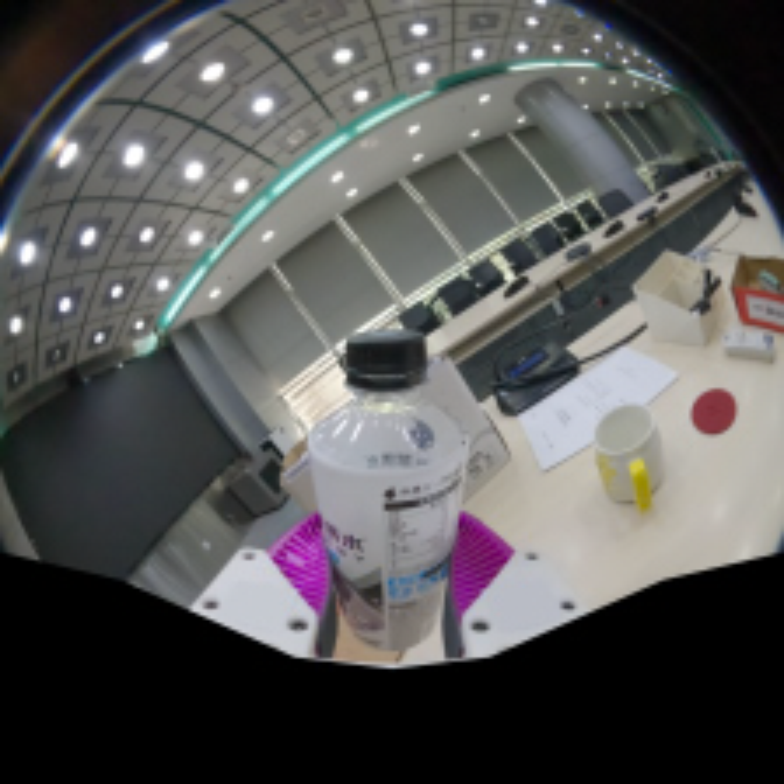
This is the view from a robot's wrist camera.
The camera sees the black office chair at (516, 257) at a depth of 446.1 centimeters.
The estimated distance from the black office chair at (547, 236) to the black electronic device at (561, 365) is 531.2 centimeters.
